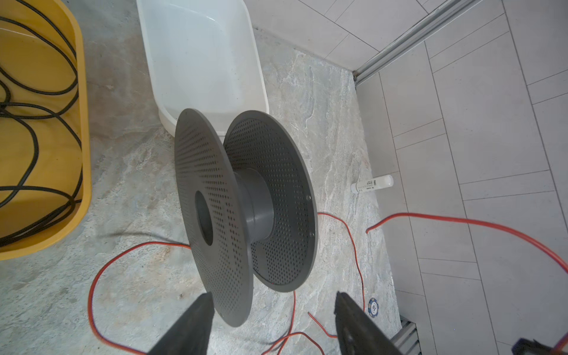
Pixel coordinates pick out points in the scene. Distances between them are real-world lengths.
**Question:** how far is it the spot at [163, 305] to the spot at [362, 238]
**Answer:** Somewhere around 0.447m.

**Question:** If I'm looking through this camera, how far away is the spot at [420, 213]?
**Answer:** Looks like 0.554m.

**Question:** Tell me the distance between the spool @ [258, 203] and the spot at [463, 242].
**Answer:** That's roughly 0.574m.

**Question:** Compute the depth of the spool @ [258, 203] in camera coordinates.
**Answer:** About 0.197m.

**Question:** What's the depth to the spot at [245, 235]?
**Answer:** 0.125m.

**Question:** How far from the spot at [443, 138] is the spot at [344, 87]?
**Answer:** About 0.285m apart.

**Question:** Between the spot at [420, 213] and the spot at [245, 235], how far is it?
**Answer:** ~0.608m

